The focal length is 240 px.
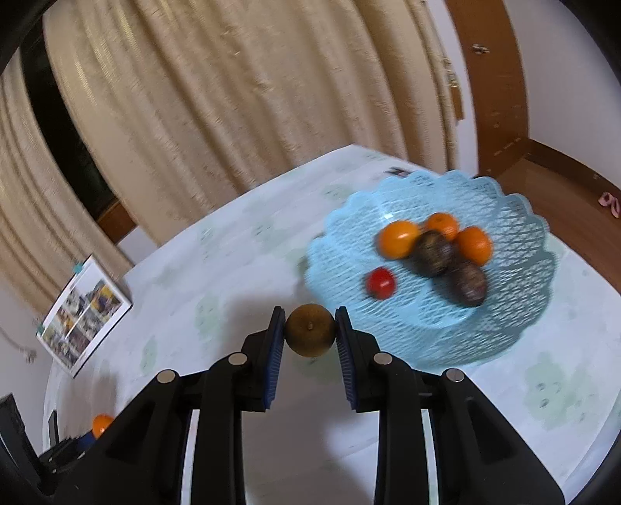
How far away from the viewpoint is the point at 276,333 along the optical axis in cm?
9.4

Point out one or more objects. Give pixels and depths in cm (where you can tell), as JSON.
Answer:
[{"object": "small red tomato", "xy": [381, 282], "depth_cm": 20.4}, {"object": "round brownish-green fruit", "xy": [311, 330], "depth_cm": 10.6}, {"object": "blue lattice basket", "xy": [516, 233]}]

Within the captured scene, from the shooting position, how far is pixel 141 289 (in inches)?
16.88

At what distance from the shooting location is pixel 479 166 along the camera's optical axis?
1231 mm

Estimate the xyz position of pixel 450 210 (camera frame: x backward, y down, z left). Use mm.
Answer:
(-236, -50, -164)

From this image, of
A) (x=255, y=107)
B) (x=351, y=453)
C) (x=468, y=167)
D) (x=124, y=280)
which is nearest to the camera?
(x=351, y=453)

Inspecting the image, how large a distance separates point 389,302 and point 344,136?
0.719 meters

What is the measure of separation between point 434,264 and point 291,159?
0.600 meters

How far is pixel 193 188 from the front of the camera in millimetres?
602

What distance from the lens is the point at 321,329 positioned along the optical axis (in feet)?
0.349

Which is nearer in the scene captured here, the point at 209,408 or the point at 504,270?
the point at 209,408

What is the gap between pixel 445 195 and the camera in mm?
238

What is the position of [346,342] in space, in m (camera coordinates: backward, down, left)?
(-0.088, 0.034, -0.015)

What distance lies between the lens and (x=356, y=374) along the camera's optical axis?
70 mm

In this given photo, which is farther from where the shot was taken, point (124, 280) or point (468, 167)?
point (468, 167)

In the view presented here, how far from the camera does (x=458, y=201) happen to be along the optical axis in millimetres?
228

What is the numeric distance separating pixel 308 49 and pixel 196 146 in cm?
47.7
